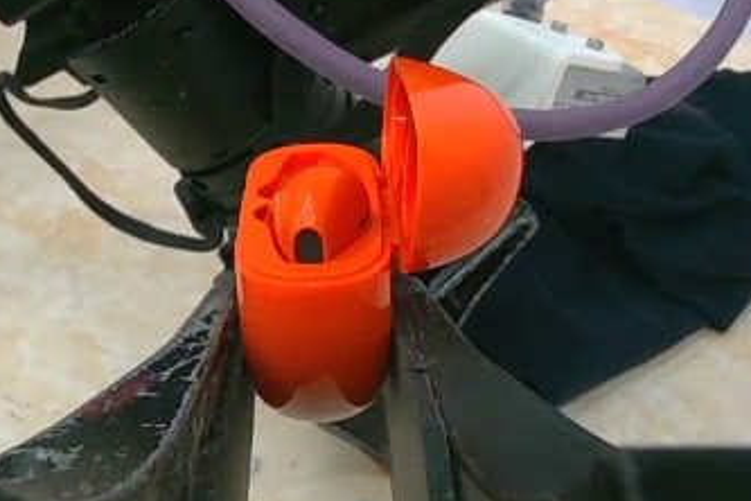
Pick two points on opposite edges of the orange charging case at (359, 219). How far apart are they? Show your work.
Physical size ~ 4.7 cm
Opposite edges: (248, 369), (463, 79)
Size in pixels = sqrt((463 - 248)**2 + (369 - 79)**2) = 361 px
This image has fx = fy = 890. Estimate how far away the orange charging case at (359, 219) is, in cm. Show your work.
Distance from the camera = focal length * physical size / size in pixels = 890 * 4.7 / 361 = 11.6 cm
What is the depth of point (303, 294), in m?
0.106
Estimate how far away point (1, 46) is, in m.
0.612
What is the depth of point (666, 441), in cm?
36.7
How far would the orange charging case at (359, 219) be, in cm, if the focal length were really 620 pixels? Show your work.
Distance from the camera = focal length * physical size / size in pixels = 620 * 4.7 / 361 = 8.1 cm
